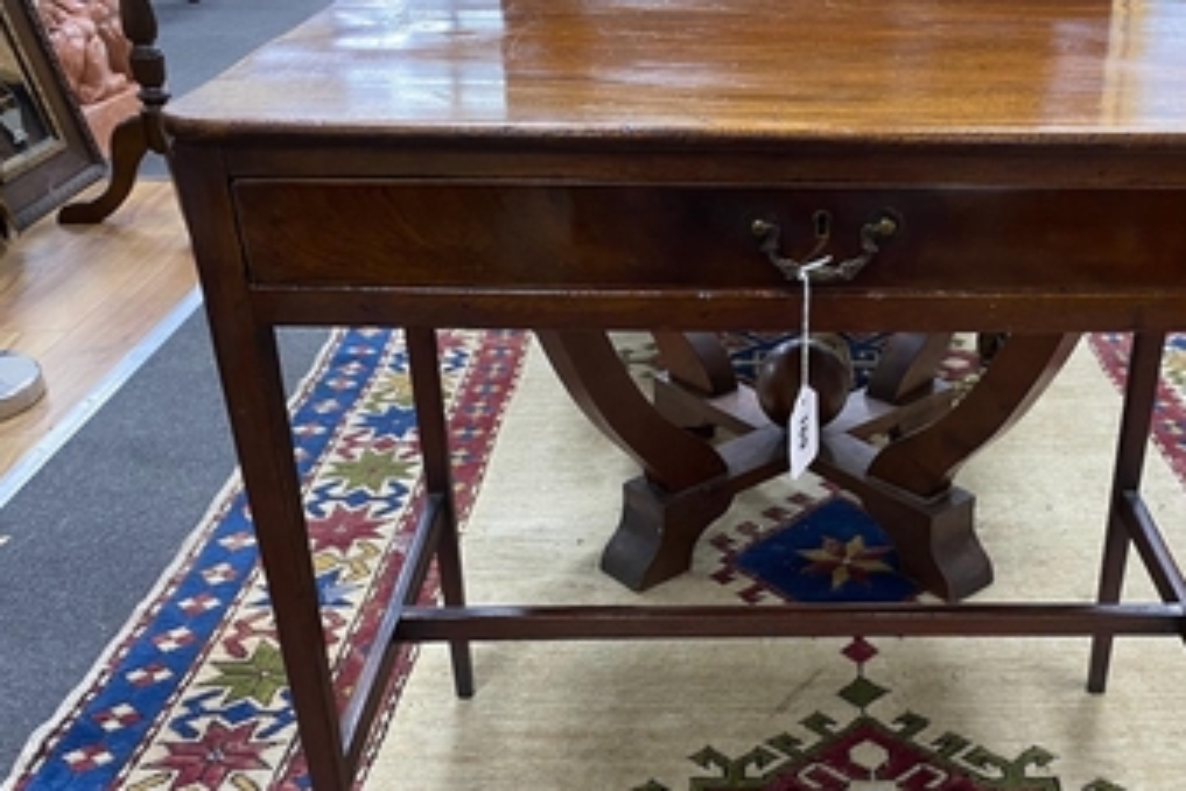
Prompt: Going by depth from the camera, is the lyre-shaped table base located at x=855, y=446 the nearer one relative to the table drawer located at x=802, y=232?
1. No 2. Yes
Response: 1

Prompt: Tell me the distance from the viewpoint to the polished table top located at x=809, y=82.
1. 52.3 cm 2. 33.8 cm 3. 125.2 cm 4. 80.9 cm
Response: 3

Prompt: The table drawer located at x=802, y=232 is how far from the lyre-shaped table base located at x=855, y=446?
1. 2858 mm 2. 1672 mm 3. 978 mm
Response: 3

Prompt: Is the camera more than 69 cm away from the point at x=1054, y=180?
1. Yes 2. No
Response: 1

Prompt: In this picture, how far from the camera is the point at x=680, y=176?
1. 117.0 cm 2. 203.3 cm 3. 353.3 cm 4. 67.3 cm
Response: 1

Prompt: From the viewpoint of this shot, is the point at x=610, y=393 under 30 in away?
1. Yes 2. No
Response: 2

